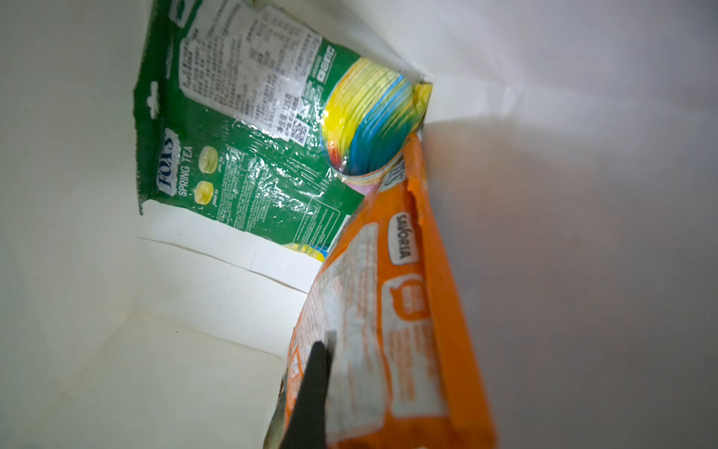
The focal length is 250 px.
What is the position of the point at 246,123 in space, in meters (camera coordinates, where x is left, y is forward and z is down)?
(0.051, 0.130, -0.050)

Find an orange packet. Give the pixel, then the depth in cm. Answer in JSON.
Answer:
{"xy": [408, 311], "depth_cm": 6.6}

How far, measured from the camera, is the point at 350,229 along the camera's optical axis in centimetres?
10.7

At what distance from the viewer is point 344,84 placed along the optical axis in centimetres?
11.7

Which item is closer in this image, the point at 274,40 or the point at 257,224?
the point at 274,40

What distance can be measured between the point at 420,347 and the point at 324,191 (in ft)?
0.339

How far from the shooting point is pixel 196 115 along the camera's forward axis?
130 millimetres

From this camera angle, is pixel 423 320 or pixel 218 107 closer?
pixel 423 320

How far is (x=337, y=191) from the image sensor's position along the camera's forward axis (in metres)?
0.145

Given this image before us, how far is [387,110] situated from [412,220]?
5.9cm

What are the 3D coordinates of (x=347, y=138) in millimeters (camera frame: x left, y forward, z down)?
(-2, 126, -41)

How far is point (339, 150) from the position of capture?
13.0 centimetres

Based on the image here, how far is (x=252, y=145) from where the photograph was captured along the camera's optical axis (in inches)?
5.37

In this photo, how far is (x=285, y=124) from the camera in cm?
12.9

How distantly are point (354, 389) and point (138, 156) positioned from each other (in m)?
0.150

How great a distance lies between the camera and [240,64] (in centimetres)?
11.6

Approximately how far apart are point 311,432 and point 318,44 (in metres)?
0.133

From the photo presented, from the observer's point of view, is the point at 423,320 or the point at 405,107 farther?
the point at 405,107
